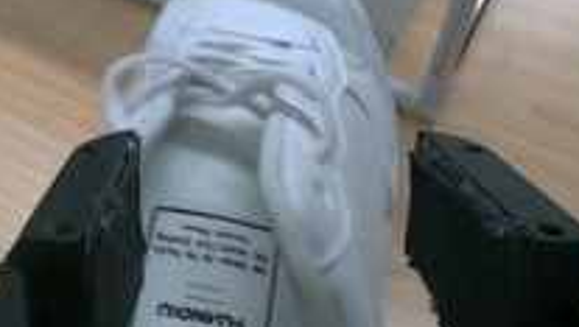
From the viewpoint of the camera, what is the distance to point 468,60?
30.4 cm

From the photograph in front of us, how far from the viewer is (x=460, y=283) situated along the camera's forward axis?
0.088m

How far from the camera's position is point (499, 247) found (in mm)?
77

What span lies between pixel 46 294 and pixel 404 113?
0.756 feet

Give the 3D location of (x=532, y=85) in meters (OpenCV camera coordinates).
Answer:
(0.113, -0.037, 0.297)

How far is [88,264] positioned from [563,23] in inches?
12.27

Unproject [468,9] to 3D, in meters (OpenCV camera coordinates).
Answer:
(0.067, -0.058, 0.236)

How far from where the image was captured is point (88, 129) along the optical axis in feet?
0.874

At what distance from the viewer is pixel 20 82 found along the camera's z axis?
27.9 centimetres

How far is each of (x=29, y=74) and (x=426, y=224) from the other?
9.53 inches

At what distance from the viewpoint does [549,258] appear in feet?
0.238

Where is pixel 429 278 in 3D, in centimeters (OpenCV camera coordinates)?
(2.1, 1.8, 9.7)

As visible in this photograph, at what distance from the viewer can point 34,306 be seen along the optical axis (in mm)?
69

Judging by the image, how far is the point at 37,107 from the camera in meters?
0.272

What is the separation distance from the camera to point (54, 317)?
70mm
